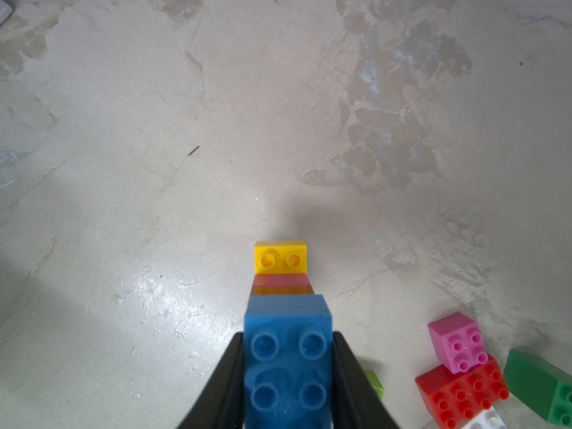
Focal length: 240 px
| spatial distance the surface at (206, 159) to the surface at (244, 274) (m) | 0.10 |
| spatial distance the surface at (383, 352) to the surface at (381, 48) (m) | 0.25 |
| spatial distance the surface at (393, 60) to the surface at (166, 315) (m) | 0.28 |
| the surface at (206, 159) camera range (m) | 0.20 |
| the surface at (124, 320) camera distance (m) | 0.20 |
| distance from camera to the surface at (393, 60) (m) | 0.21 |
